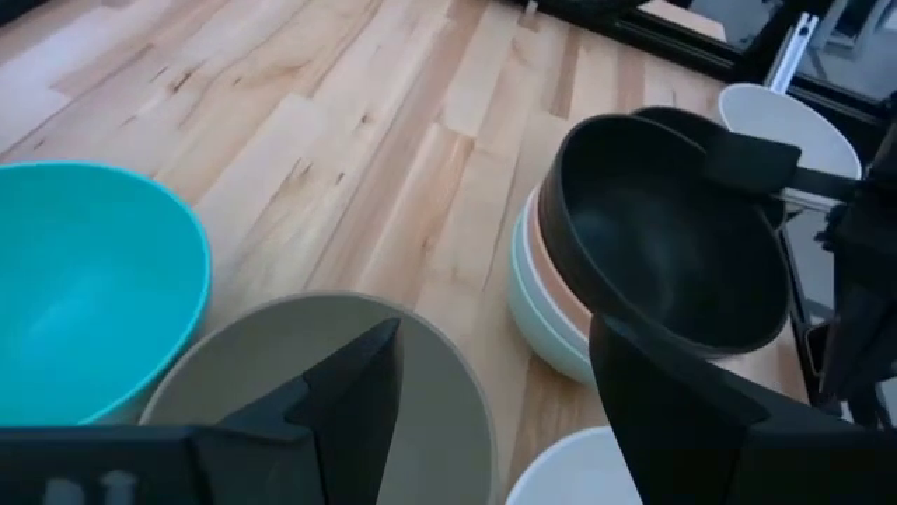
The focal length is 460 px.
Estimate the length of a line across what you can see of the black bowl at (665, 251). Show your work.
True size: about 14.6 cm
Opposite edges: (542, 185), (786, 280)
Size in the image = sqrt((786 - 542)^2 + (280 - 185)^2) = 262 px
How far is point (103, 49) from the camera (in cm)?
38.9
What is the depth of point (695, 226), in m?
0.292
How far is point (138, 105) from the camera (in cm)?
36.4
